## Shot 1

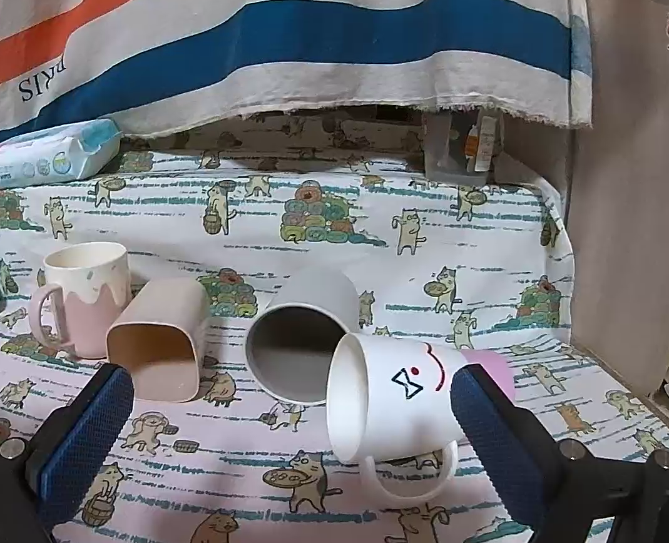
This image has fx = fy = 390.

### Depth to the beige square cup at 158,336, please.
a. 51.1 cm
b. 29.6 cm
b. 29.6 cm

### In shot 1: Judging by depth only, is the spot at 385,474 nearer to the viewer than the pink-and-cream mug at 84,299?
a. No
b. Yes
b. Yes

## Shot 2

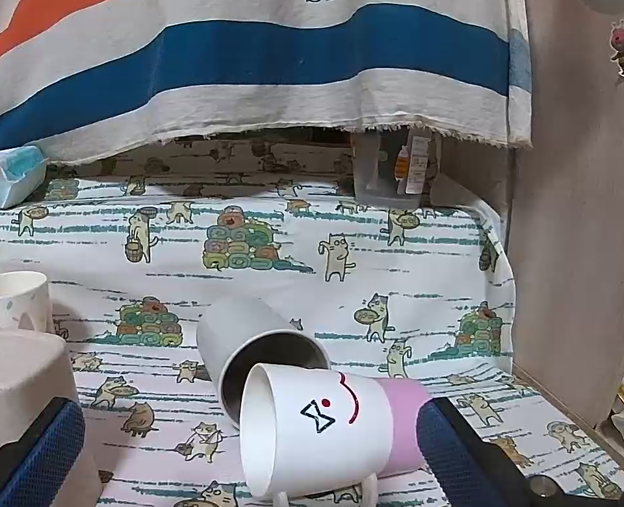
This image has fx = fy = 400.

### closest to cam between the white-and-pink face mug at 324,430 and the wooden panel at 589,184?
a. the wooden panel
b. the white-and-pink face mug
b. the white-and-pink face mug

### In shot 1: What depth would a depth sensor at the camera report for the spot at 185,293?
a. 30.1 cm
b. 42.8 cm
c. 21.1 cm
a. 30.1 cm

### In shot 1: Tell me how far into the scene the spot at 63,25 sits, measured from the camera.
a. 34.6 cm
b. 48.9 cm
a. 34.6 cm

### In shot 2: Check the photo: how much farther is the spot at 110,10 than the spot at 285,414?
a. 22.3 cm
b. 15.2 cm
b. 15.2 cm

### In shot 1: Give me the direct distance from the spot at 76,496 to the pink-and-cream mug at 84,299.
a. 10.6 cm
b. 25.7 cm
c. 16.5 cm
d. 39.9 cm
b. 25.7 cm

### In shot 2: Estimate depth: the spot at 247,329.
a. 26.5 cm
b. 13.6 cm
a. 26.5 cm

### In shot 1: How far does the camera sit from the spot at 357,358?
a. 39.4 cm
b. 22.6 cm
b. 22.6 cm

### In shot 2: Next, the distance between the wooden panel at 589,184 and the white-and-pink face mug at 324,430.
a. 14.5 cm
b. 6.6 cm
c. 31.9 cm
c. 31.9 cm

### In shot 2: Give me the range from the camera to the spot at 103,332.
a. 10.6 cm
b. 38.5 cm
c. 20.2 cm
b. 38.5 cm

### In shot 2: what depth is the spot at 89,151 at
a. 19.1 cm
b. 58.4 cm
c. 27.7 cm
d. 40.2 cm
d. 40.2 cm

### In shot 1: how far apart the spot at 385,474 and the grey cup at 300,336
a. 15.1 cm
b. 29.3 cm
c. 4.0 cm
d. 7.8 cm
a. 15.1 cm

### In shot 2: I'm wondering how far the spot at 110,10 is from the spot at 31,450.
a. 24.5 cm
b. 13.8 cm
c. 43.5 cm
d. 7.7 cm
c. 43.5 cm

